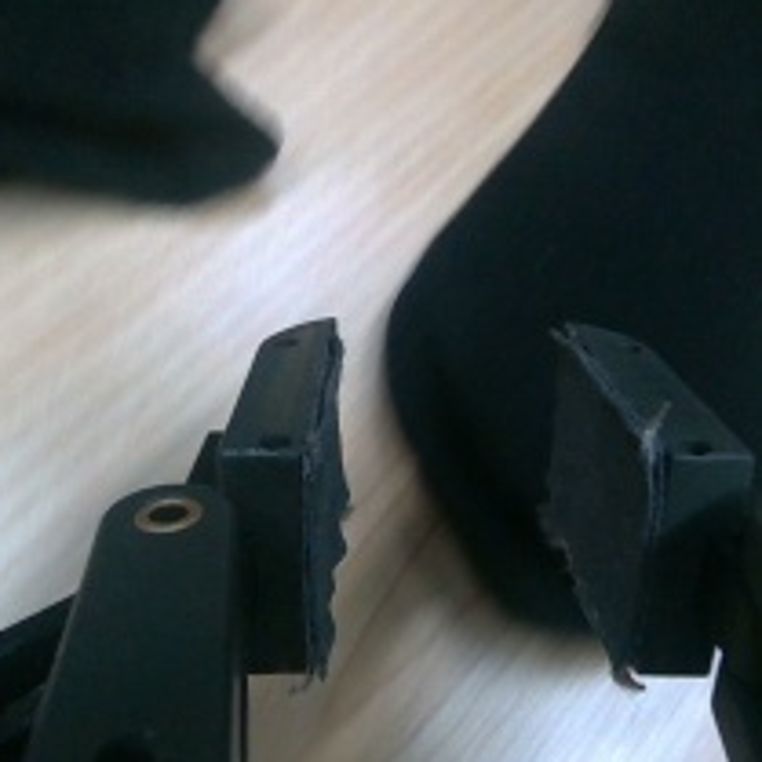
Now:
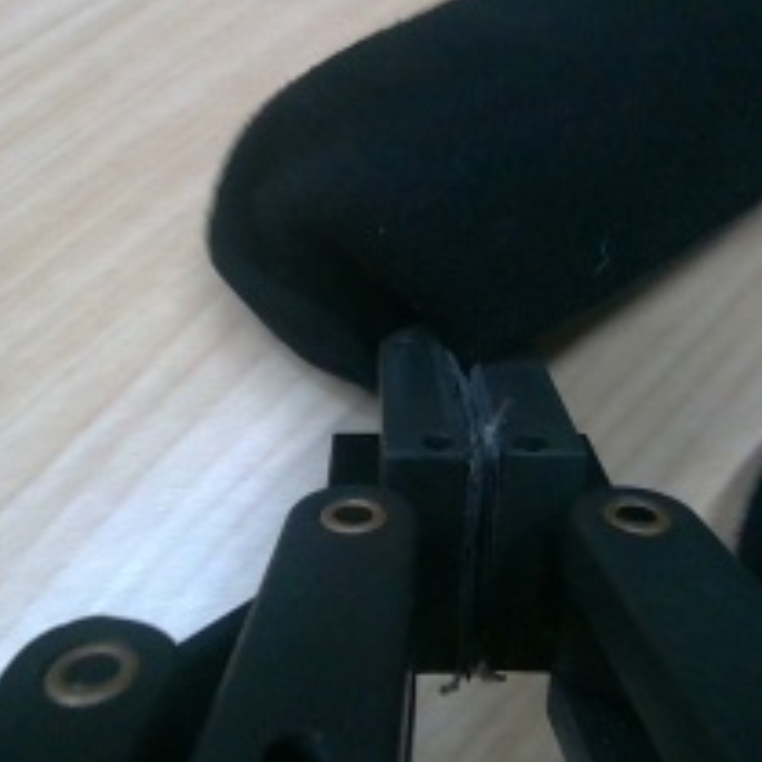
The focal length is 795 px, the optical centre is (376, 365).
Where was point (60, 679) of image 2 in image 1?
on the gripper
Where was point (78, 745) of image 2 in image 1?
on the gripper
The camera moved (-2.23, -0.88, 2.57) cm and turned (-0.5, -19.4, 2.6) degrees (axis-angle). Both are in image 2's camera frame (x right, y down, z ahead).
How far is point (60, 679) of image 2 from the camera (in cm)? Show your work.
In image 1: it moves with the camera, so can't triangulate
Depth by eye ≈ 5.8 cm
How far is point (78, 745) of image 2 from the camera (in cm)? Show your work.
In image 1: it moves with the camera, so can't triangulate
Depth by eye ≈ 5.1 cm
